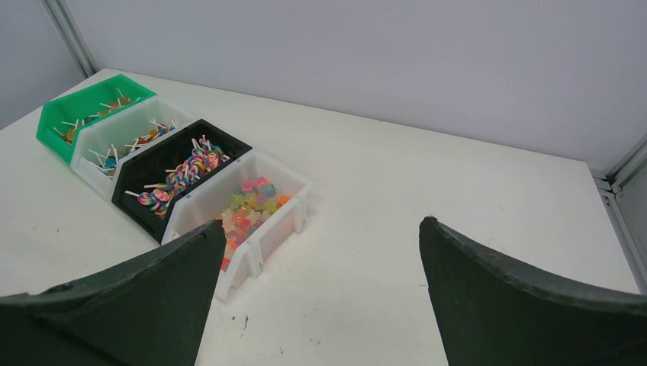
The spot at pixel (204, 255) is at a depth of 4.8 in.
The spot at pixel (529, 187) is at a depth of 22.5 in.
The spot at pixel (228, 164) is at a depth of 18.6 in.
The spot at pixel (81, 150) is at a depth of 20.4 in.
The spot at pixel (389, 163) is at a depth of 23.7 in.
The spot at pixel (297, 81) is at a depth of 26.7 in.
